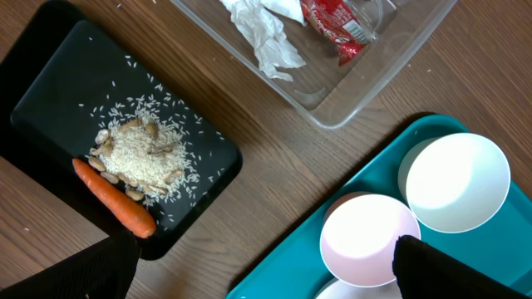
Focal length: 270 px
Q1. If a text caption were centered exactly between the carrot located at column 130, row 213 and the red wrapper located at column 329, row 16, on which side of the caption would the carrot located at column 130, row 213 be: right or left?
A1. Left.

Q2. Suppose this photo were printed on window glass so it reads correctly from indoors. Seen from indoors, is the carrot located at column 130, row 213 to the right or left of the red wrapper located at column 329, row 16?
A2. Left.

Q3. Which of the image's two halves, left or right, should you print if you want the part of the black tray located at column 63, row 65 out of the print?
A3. Right.

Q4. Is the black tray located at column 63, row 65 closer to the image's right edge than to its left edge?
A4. No.

